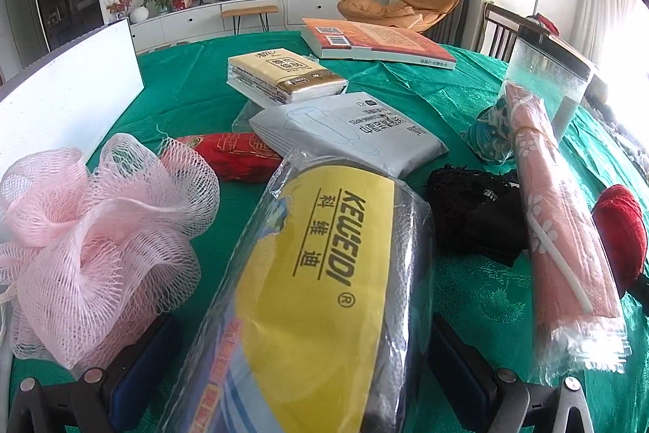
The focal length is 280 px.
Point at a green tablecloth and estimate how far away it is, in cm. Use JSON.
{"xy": [487, 308], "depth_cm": 11.1}
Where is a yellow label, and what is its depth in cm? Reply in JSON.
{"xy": [321, 308], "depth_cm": 6.0}
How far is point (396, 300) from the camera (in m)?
0.063
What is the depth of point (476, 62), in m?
0.365
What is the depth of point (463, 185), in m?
0.123
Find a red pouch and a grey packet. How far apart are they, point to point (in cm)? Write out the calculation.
Red pouch: pixel (231, 155), depth ~ 14.3 cm
Grey packet: pixel (348, 137), depth ~ 12.7 cm
Gap across the image ~ 6.0 cm
Depth gap = 14.3 - 12.7 = 1.6 cm
Total distance = sqrt(gap across the image**2 + depth gap**2) = sqrt(6.0**2 + 1.6**2) = 6.2 cm
